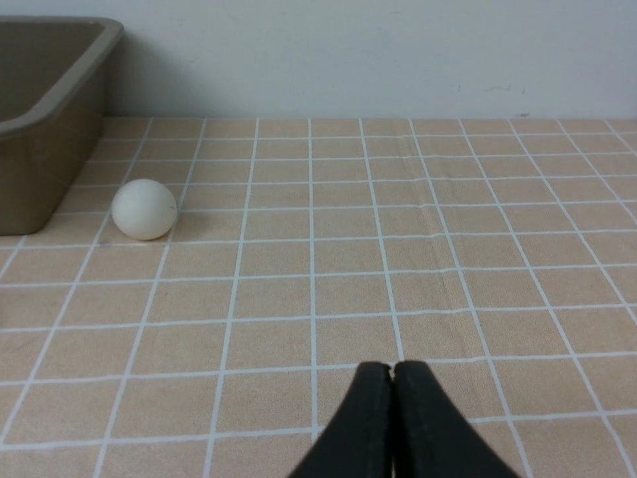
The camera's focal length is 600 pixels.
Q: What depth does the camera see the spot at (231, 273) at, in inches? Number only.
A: 15.5
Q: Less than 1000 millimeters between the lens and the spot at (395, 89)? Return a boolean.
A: true
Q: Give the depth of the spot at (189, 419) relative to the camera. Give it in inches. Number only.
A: 11.9
